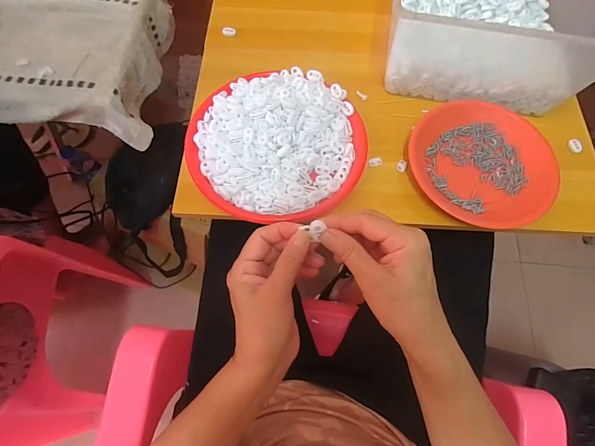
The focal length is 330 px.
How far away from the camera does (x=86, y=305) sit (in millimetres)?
852

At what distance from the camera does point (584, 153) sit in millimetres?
472

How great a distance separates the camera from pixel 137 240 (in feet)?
2.27

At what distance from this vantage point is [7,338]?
1.507 ft

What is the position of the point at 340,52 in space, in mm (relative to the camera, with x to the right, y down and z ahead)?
(72, -287, 551)

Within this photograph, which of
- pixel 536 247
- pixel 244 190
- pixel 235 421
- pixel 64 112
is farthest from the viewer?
pixel 536 247

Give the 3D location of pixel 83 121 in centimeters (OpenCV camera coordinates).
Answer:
(-33.3, -15.9, 51.2)

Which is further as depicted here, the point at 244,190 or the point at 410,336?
the point at 244,190

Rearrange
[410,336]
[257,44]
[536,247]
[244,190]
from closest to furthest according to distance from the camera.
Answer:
[410,336], [244,190], [257,44], [536,247]

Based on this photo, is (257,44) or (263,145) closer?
(263,145)

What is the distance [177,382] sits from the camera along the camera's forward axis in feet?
1.43

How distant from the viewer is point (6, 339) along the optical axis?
18.05 inches

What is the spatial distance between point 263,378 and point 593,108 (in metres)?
1.14

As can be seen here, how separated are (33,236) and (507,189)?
71.5 centimetres

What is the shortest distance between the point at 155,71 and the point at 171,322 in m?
0.60

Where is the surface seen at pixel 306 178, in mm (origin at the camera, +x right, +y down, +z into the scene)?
(12, -61, 445)

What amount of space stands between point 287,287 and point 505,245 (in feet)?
2.90

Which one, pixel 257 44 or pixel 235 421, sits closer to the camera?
pixel 235 421

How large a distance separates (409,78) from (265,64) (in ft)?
0.77

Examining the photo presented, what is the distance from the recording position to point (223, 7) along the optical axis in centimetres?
55.2

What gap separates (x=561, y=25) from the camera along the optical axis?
514mm

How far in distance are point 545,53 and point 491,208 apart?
23.9cm

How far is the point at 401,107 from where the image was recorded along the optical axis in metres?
0.51
